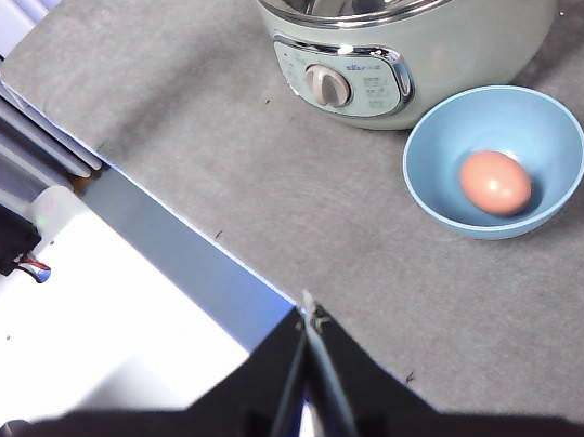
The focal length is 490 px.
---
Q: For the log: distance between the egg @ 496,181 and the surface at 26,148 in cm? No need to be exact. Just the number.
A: 153
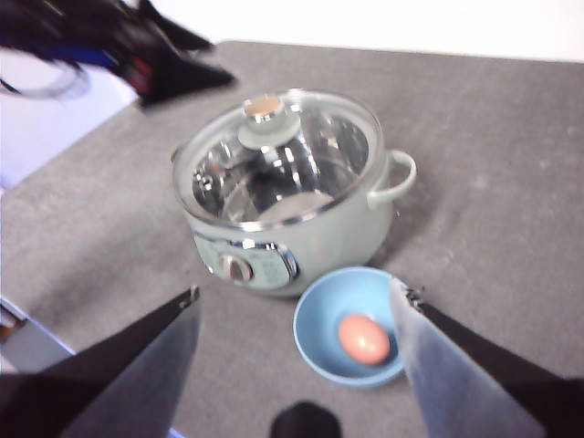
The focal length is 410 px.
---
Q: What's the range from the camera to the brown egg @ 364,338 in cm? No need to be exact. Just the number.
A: 39
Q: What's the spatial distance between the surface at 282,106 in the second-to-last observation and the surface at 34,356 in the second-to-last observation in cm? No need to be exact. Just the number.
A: 34
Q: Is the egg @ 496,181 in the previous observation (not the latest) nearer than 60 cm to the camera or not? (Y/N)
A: Y
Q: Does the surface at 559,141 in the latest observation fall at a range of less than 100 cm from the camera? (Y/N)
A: Y
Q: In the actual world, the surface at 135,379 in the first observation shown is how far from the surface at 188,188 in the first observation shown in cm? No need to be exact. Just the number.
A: 19
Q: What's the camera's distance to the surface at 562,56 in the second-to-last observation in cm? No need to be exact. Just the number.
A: 42
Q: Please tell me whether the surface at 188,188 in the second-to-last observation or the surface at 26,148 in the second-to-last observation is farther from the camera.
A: surface at 26,148 in the second-to-last observation
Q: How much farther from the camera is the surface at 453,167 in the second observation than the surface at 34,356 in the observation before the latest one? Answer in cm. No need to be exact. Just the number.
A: 10
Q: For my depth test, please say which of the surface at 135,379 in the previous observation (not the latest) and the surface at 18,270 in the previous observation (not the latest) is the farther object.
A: surface at 18,270 in the previous observation (not the latest)
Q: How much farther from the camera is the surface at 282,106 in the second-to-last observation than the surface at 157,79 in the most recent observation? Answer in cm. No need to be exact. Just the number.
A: 15
